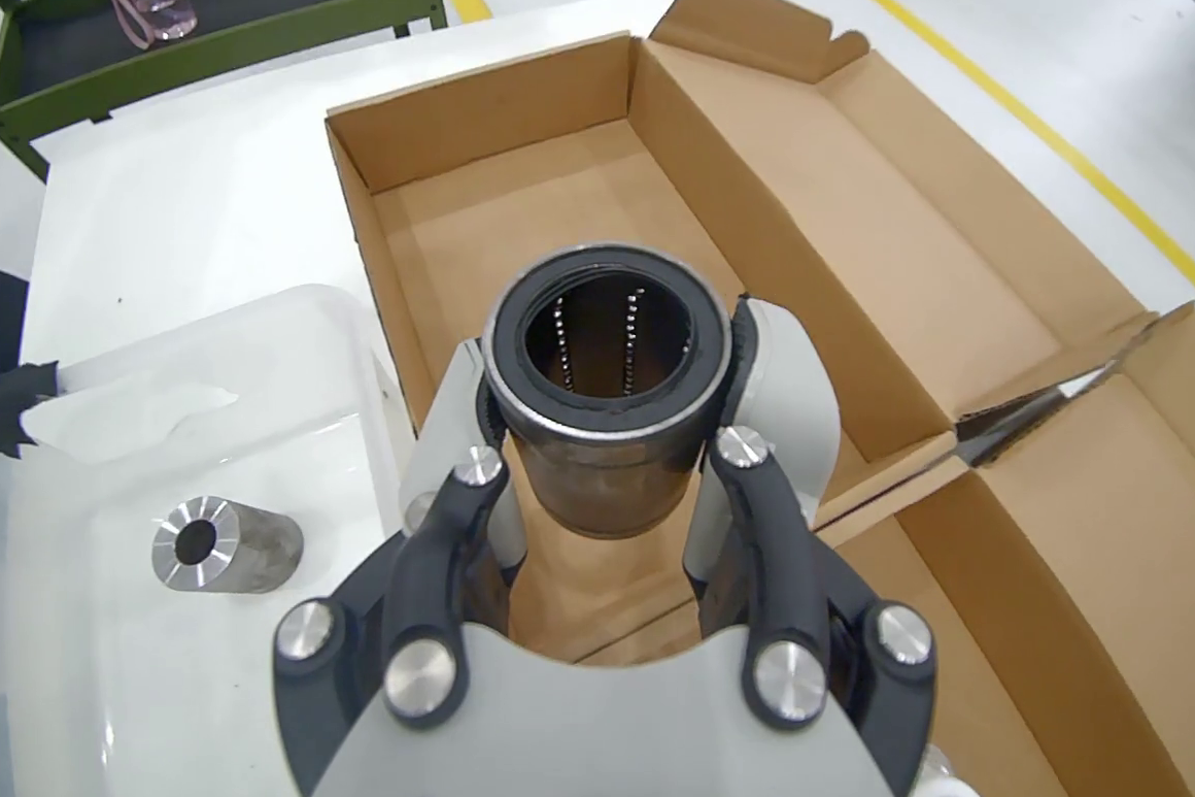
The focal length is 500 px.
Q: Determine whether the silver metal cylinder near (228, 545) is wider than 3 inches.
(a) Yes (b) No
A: b
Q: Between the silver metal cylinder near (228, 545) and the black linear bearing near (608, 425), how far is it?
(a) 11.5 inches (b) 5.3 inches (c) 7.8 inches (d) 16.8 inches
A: c
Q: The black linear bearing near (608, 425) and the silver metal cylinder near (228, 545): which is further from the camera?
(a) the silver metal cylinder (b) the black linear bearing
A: a
